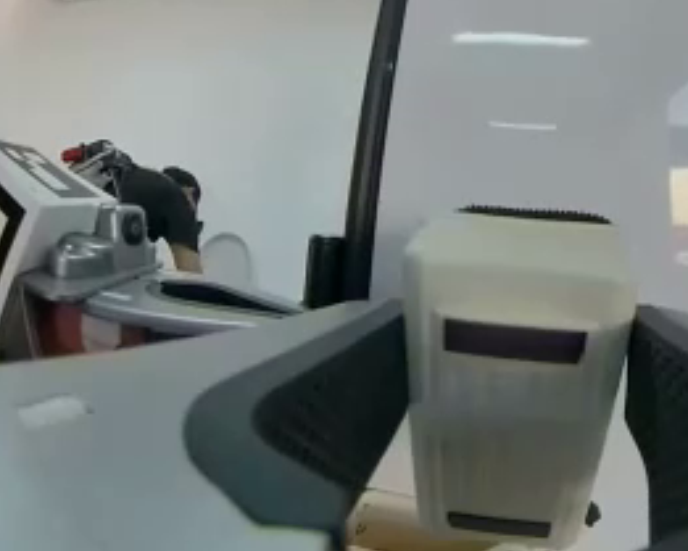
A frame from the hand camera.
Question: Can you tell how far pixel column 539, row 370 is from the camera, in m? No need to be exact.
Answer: Approximately 0.09m.

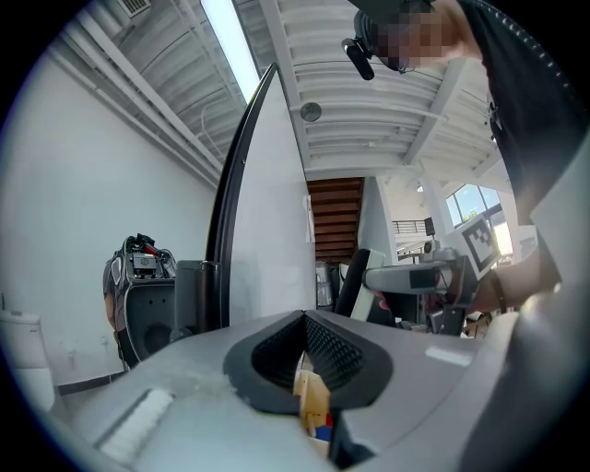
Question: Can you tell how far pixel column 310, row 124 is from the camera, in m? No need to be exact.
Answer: Approximately 1.50m.

